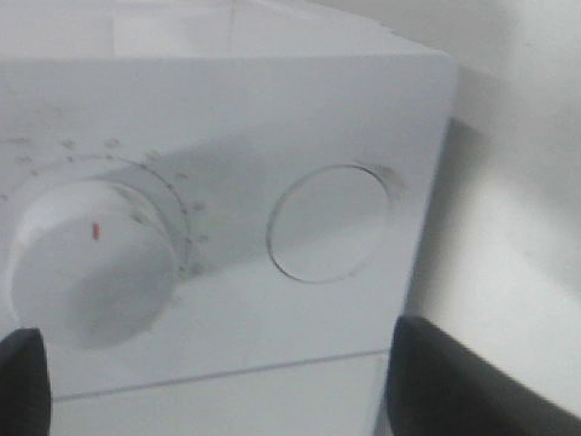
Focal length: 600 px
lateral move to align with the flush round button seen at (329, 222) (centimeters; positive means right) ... +3.2
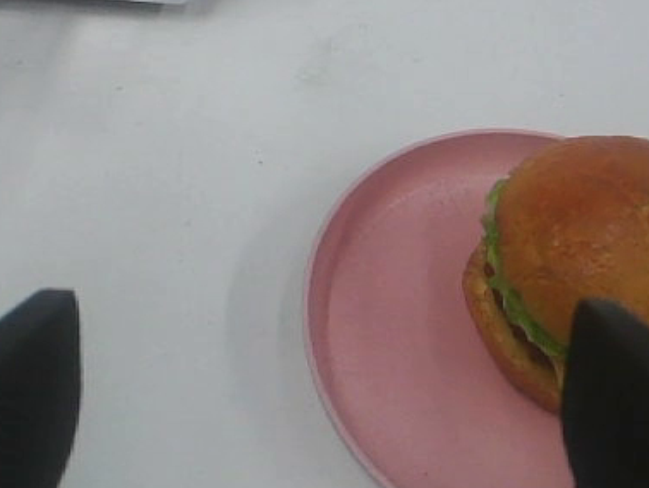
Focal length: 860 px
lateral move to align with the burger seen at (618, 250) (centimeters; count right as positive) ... +10.3
